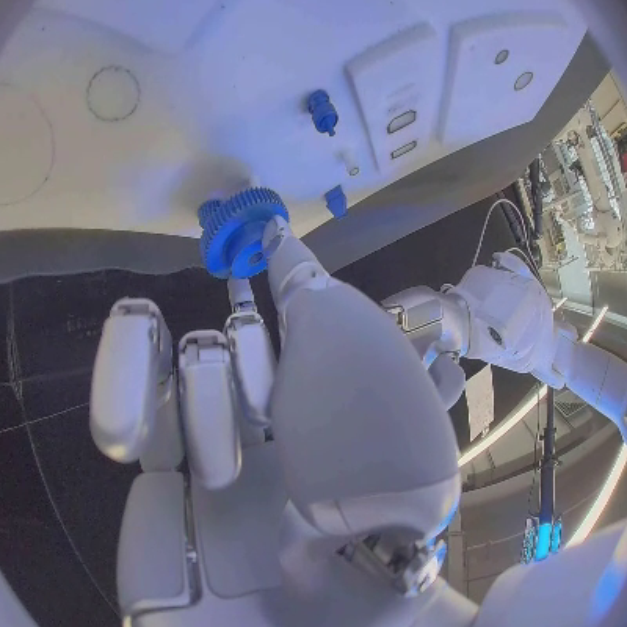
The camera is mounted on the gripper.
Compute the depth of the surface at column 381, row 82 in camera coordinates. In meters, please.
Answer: 0.09m.
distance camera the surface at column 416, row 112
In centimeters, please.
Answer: 12cm.
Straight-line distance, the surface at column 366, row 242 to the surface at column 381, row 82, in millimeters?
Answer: 406mm.
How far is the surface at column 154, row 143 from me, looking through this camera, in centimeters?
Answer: 8cm.
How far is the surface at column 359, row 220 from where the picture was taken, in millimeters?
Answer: 331mm.
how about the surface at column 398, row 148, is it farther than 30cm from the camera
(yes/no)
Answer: No.
